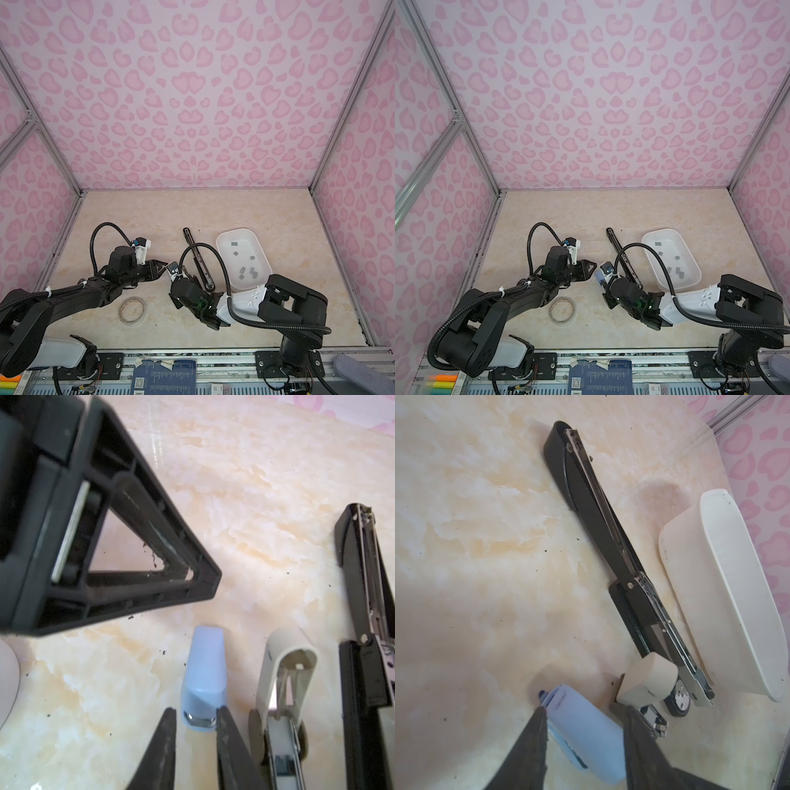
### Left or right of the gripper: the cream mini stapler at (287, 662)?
Hmm, right.

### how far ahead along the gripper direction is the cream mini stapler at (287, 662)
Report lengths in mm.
21 mm or so.

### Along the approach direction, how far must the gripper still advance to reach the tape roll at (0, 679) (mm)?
43 mm from the fingertips.

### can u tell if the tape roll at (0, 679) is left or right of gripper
I'd say left.

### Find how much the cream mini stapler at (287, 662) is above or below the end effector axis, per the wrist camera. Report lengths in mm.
Looks like 9 mm up.

